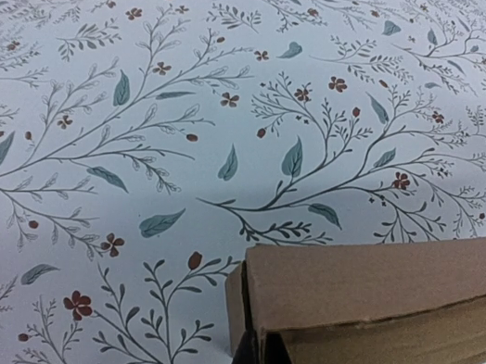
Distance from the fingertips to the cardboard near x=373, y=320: four centimetres.
